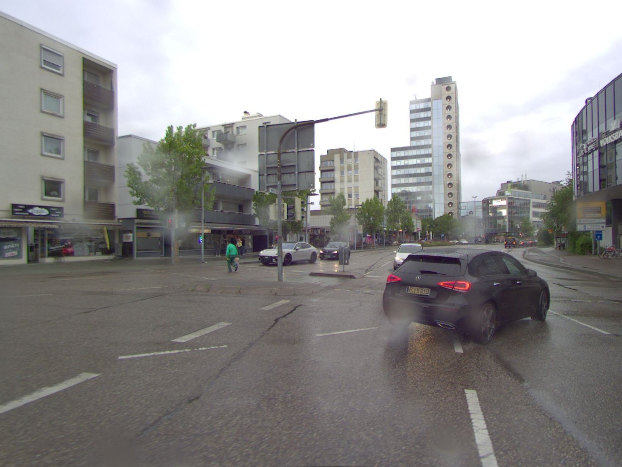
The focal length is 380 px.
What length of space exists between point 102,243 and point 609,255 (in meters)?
39.2

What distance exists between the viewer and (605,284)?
3569cm

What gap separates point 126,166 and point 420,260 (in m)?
25.3

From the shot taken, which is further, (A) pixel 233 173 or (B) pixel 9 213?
(A) pixel 233 173

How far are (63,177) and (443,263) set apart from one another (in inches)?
1134

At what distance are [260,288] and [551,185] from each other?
3840cm

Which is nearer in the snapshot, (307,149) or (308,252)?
(307,149)

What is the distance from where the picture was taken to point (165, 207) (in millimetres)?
26900

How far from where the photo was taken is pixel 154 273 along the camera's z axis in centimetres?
1537

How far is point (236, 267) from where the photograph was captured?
18392mm

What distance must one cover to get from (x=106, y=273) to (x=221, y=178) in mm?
24586

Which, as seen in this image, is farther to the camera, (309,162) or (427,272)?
(309,162)

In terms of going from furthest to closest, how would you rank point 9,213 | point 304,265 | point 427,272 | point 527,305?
point 9,213 → point 304,265 → point 527,305 → point 427,272

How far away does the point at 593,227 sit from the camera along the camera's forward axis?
1440 inches

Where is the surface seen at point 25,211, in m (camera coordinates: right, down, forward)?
(-17.79, -1.32, 25.04)

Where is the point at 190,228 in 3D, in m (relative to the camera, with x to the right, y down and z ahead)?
(-12.41, -0.47, 40.54)

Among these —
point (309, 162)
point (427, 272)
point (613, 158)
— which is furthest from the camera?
point (613, 158)

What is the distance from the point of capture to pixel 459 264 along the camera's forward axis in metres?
5.52

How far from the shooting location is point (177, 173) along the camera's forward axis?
27418 mm

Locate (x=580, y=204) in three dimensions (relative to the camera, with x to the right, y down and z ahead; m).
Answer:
(27.10, -2.75, 36.98)

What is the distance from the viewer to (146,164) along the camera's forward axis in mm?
27732

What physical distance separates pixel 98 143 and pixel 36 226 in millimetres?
7589

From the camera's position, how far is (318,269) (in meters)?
17.0
